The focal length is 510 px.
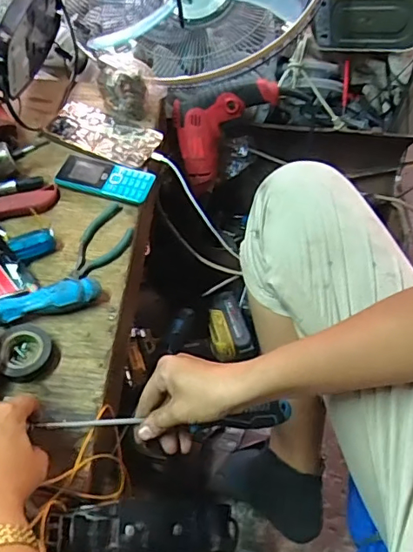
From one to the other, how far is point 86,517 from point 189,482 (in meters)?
0.337

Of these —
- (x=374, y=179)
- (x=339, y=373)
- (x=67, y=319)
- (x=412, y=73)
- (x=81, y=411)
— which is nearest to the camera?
(x=339, y=373)

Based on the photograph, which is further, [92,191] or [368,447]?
[92,191]

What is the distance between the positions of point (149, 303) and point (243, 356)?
9.19 inches

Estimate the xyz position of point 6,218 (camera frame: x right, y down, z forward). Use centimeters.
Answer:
(-24.8, -7.2, 63.0)

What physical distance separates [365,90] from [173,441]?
2.421ft

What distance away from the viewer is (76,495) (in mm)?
463

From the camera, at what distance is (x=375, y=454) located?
0.511 meters

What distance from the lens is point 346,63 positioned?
2.937ft

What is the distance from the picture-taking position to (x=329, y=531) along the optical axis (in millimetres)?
754

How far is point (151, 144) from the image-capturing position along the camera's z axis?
705 mm

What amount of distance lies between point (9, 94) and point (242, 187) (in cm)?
45.0

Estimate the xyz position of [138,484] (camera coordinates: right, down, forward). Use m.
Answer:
(-0.096, 0.294, 0.733)

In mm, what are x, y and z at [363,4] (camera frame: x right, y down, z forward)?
(256, -441, 802)

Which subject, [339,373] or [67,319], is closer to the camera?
[339,373]

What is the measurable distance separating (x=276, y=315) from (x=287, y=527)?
0.959ft

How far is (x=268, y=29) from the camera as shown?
812mm

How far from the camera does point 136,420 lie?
1.652 feet

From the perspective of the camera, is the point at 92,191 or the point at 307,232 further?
the point at 92,191

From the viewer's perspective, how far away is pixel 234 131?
34.00 inches

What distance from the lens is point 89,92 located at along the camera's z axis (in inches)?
30.52

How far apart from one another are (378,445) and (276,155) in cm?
56.6

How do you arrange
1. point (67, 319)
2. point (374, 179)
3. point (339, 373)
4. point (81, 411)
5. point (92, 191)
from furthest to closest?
point (374, 179) > point (92, 191) > point (67, 319) > point (81, 411) > point (339, 373)
